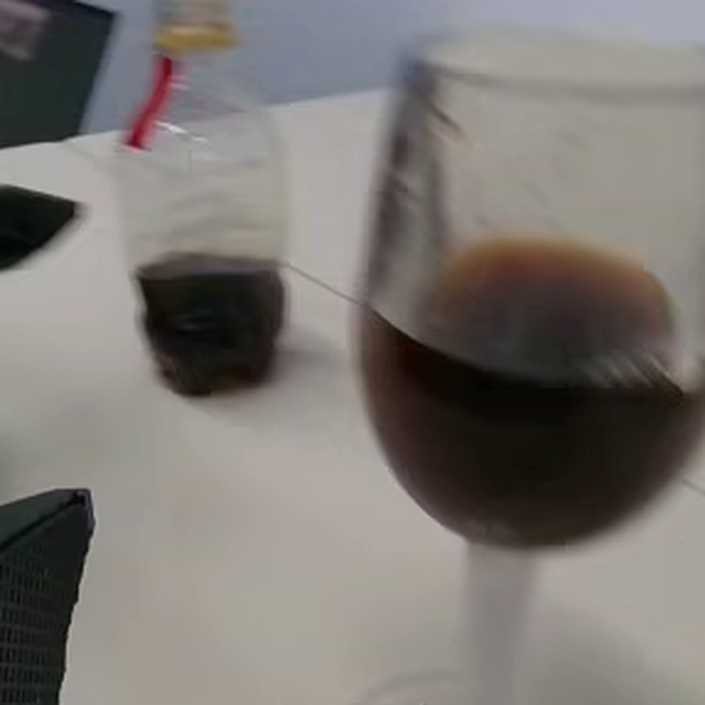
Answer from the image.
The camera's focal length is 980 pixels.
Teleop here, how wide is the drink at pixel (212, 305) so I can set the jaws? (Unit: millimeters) 59 millimeters
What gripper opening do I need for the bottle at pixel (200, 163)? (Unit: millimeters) 65 millimeters
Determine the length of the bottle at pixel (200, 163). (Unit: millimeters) 152 millimeters
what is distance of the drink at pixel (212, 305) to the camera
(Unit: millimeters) 398 millimeters
